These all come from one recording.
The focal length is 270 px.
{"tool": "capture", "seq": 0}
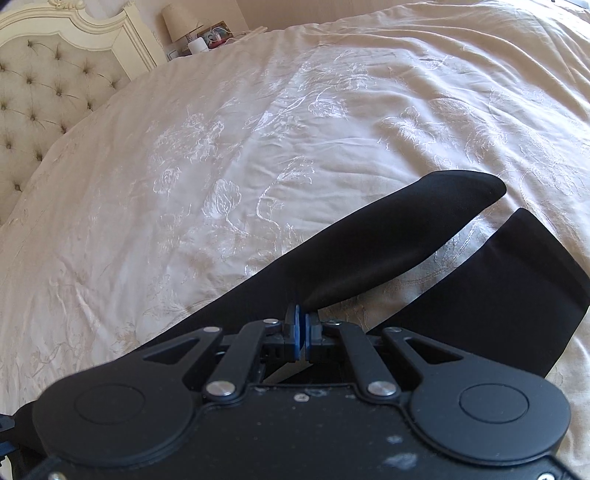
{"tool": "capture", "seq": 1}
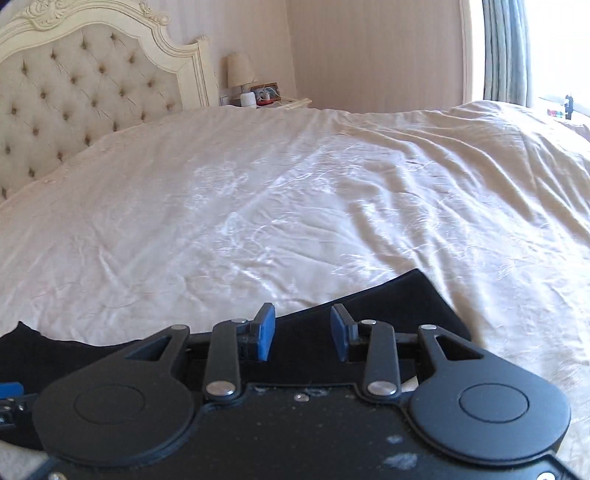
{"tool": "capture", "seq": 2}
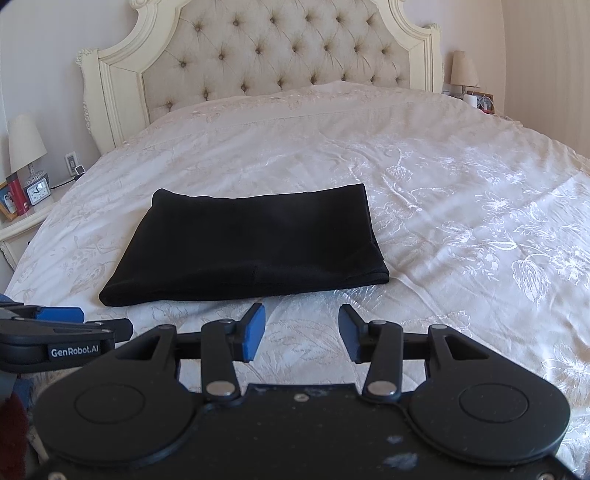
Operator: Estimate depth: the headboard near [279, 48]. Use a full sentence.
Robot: From the lens, the headboard near [279, 48] is about 95.6 centimeters away.
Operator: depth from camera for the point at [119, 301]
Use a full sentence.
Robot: The point at [119, 301] appears at a camera distance of 23.6 centimeters.
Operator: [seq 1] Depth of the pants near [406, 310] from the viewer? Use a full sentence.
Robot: The distance between the lens and the pants near [406, 310] is 23.0 centimeters.
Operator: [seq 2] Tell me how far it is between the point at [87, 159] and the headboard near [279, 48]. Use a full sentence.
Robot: Going straight from the point at [87, 159] to the headboard near [279, 48] covers 100.3 centimeters.
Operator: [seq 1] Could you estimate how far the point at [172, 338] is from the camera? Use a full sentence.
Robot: The depth of the point at [172, 338] is 7.7 centimeters.
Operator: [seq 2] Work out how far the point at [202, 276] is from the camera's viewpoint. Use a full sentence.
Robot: The distance from the camera to the point at [202, 276] comes out to 23.8 centimeters.
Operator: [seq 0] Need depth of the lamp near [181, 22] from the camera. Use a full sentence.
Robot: Along the camera's viewing axis, the lamp near [181, 22] is 103.8 centimeters out.
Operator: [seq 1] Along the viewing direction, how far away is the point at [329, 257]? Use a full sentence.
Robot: The range from the camera to the point at [329, 257] is 32.4 centimeters.
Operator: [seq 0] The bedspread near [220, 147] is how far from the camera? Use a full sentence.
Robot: The depth at the bedspread near [220, 147] is 35.4 centimeters.
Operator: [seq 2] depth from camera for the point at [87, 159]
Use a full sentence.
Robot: The point at [87, 159] is at a depth of 94.7 centimeters.
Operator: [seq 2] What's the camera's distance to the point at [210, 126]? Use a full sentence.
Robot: The distance from the camera to the point at [210, 126] is 70.3 centimeters.
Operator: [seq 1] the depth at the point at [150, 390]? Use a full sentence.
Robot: The depth at the point at [150, 390] is 5.0 centimeters.
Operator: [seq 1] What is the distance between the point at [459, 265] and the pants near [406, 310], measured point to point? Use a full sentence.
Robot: A string stretched from the point at [459, 265] to the pants near [406, 310] would measure 10.2 centimeters.
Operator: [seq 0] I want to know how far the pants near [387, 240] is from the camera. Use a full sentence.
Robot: The z-distance from the camera to the pants near [387, 240] is 14.8 centimeters.
